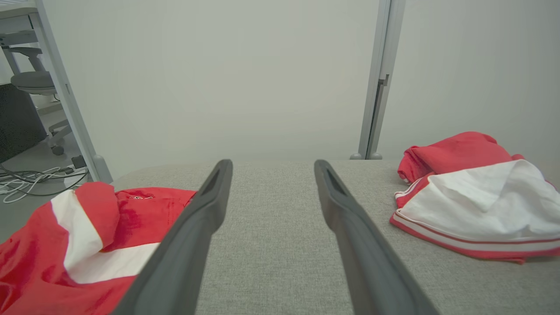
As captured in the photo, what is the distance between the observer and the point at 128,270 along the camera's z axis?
22.2cm

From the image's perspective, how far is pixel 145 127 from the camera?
737 millimetres

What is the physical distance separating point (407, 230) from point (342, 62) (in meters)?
0.513

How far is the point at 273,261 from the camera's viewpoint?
231 mm

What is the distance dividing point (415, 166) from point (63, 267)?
18.24 inches

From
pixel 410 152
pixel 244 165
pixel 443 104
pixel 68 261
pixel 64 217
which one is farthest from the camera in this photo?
pixel 443 104

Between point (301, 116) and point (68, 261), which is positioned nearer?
point (68, 261)

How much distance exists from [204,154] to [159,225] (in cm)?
52.6

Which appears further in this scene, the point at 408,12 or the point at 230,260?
the point at 408,12

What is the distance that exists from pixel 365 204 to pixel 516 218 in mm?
155

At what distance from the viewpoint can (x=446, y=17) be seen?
1.835 ft

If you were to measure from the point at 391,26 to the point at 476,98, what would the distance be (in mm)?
362

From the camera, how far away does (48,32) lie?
0.604 metres

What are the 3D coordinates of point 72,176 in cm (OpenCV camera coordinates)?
(-109.2, 13.1, 108.4)

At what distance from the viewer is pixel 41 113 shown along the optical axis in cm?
190.2

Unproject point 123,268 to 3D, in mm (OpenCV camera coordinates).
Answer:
(-169, 126, 223)

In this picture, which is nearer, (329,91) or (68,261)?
(68,261)

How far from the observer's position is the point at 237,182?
0.381m

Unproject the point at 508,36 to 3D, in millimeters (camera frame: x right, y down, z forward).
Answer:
(651, -332, 568)

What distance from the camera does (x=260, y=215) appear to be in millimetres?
295

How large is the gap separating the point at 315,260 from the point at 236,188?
18.3 centimetres

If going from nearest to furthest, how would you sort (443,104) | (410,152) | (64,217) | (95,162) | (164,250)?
1. (164,250)
2. (64,217)
3. (410,152)
4. (443,104)
5. (95,162)

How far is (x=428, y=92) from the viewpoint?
2.128 ft
